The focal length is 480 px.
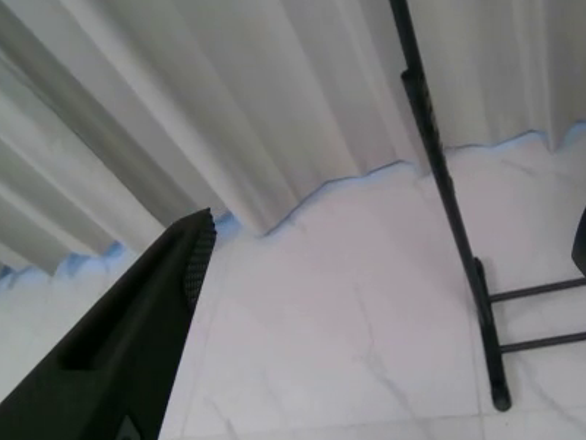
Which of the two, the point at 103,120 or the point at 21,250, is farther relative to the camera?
the point at 21,250

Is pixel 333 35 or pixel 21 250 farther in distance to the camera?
pixel 21 250

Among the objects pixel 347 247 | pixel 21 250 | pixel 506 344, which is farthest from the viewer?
pixel 21 250

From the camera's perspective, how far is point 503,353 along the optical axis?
1.053 m

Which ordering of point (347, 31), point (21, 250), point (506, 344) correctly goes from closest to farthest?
point (506, 344)
point (347, 31)
point (21, 250)

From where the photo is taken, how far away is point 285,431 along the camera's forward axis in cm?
116.2

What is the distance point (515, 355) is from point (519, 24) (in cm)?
86.3

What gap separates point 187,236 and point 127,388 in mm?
78

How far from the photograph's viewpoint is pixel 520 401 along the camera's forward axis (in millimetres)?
974

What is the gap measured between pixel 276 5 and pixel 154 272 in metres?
1.169

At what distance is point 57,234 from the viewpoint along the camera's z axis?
5.606 ft

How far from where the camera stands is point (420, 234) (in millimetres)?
1381

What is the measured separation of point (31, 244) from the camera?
5.973 ft

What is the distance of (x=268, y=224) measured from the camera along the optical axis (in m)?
1.611

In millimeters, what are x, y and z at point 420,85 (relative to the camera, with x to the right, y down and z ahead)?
(173, -183, 635)

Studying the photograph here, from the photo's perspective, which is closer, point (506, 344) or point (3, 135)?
point (506, 344)

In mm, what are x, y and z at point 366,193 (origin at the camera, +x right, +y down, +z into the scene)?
(247, -86, 1577)

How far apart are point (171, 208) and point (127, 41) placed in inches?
23.71

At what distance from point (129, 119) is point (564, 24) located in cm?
119.1

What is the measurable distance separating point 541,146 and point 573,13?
0.394 m

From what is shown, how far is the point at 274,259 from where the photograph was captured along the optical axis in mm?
1545

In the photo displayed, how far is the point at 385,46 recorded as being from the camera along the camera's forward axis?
4.136 feet

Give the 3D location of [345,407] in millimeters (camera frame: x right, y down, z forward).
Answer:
(130, 458, 1138)
